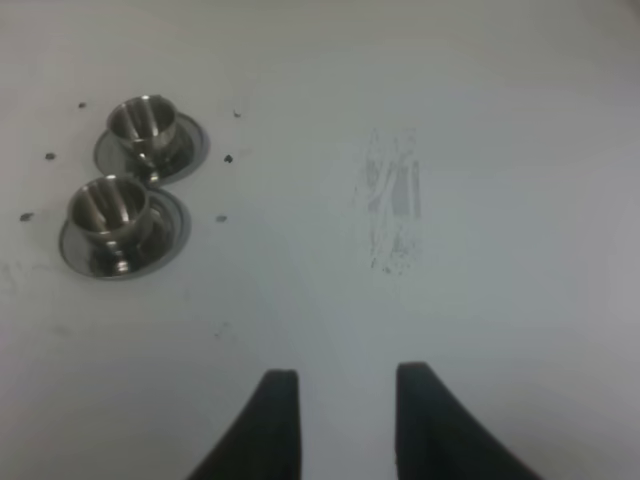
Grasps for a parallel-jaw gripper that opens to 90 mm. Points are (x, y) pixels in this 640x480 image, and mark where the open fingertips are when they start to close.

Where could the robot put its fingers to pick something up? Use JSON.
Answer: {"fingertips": [[52, 243], [173, 224]]}

